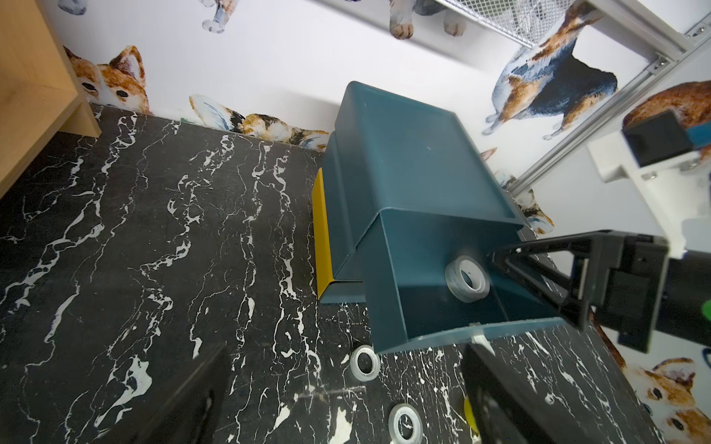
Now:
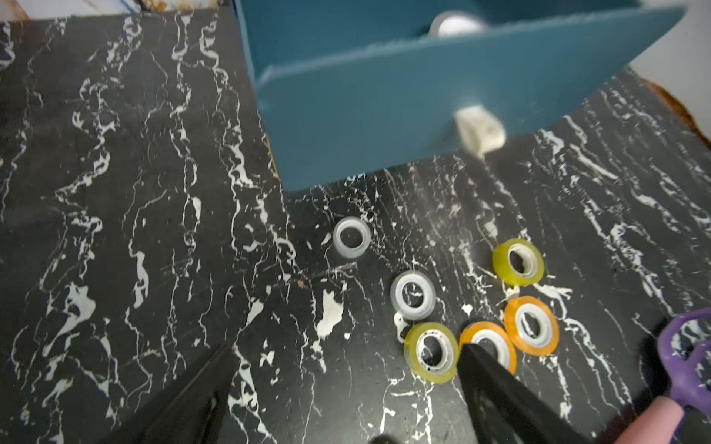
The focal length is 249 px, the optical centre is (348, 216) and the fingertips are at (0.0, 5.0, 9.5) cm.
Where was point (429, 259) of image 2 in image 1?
[419, 395]
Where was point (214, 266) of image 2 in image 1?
[256, 366]
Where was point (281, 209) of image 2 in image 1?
[314, 324]
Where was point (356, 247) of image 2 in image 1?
[368, 373]
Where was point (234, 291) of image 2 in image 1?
[268, 393]
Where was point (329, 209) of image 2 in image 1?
[349, 333]
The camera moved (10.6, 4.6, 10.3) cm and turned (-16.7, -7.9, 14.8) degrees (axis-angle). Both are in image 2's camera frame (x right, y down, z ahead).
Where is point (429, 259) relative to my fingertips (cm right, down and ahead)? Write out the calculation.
Same point in image 1: (419, 395)
Lens distortion: small
With the camera's turn undone = (419, 395) rotated by (16.7, 7.9, -14.8) degrees = (477, 284)
Parallax in x = 477 - 429 = 48 px
Pixels from centre = 477 - 348 = 129 px
Depth = (focal length × move right - pixels from centre × move ahead) / parallax = (249 × 10.6 - 129 × 10.3) / 48 = (2639.4 - 1328.7) / 48 = 1310.7 / 48 = 27.3 cm
Right of the camera ≈ 8.9 cm
Down from the camera ≈ 4.3 cm
From the fingertips = (right, down, depth) - fingertips = (8.9, 4.3, 27.3) - (0.0, 5.0, 9.5) = (8.9, -0.7, 17.8) cm
Between the fingers? no
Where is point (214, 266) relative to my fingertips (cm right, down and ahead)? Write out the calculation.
Same point in image 1: (256, 366)
Lens distortion: small
With the camera's turn undone = (256, 366) rotated by (16.7, 7.9, -14.8) degrees = (328, 289)
Parallax in x = 328 - 214 = 114 px
Pixels from centre = 328 - 348 = -20 px
Depth = (focal length × move right - pixels from centre × move ahead) / parallax = (249 × 10.6 - (-20) × 10.3) / 114 = (2639.4 - (-206)) / 114 = 2845.4 / 114 = 25.0 cm
Right of the camera ≈ -13.4 cm
Down from the camera ≈ 4.7 cm
From the fingertips = (right, down, depth) - fingertips = (-13.4, 4.7, 25.0) - (0.0, 5.0, 9.5) = (-13.4, -0.3, 15.5) cm
Between the fingers? no
